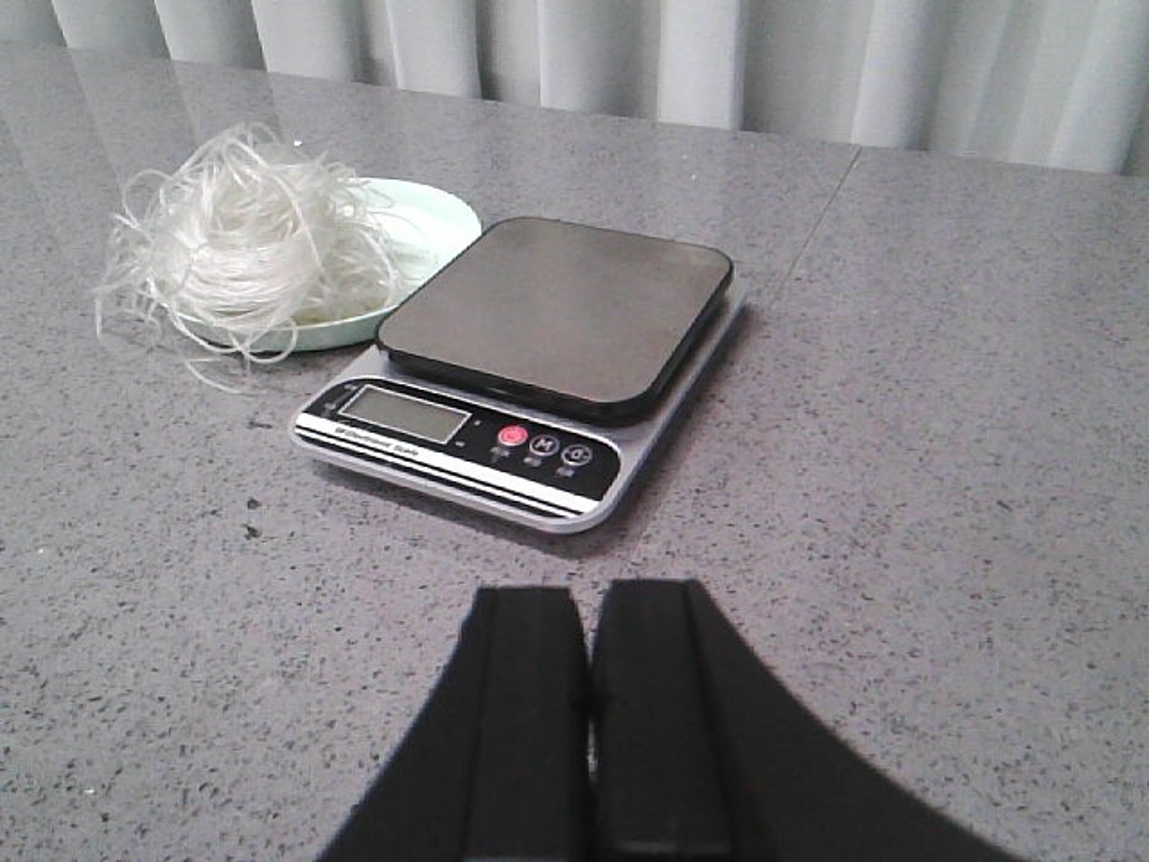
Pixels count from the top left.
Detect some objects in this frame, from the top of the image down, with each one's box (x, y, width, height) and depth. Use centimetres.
- white noodle bundle: [95, 124, 309, 239]; 43.6 cm
- white plate: [185, 178, 296, 174]; 54.7 cm
- digital kitchen scale: [293, 217, 452, 316]; 36.9 cm

